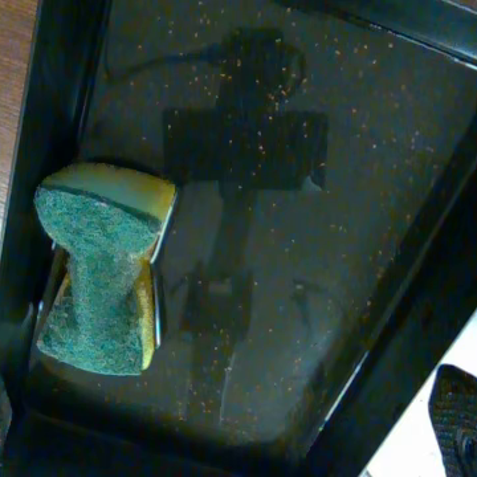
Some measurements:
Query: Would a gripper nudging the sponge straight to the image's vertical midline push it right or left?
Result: right
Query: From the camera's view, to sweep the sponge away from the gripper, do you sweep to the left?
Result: yes
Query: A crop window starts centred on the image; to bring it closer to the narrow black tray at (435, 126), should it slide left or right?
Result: right
